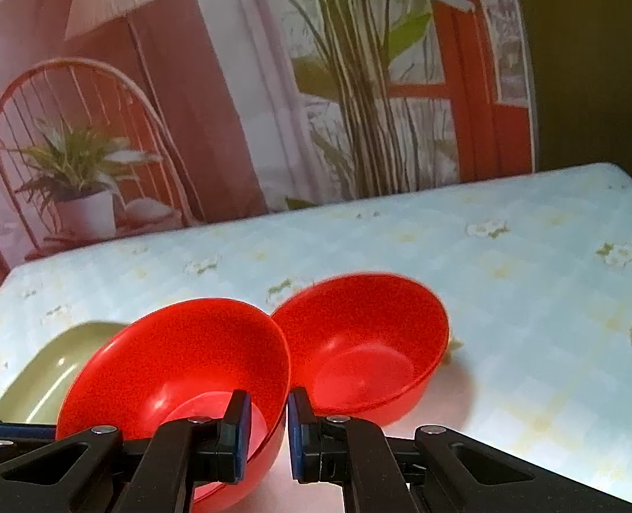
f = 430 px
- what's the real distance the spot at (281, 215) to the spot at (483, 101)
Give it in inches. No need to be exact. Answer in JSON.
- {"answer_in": 12}
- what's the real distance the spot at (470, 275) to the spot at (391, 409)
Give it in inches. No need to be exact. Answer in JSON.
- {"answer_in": 7}
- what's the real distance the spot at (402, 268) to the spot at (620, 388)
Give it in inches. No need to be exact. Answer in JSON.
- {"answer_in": 9}
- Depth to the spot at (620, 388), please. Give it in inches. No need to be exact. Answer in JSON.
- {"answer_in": 9}
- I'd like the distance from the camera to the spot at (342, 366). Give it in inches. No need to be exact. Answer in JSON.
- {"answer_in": 12}
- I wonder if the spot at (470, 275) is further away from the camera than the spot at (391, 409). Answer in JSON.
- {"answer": true}
